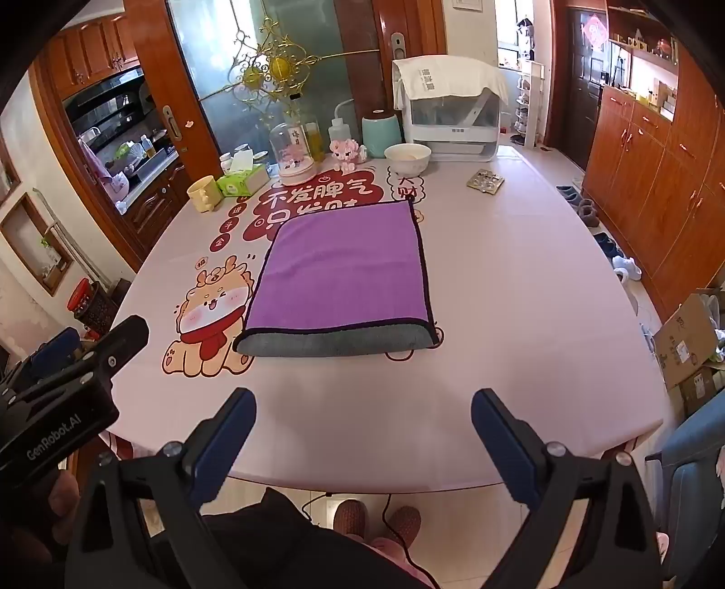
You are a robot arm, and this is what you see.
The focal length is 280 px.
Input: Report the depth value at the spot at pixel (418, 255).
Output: ~0.459 meters
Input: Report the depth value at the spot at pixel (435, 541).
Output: ~0.708 meters
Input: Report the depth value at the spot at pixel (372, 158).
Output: ~0.716 meters
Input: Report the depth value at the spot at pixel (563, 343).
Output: ~0.327 meters
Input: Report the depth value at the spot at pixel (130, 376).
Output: ~0.402 meters
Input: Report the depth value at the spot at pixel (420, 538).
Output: ~0.724 meters
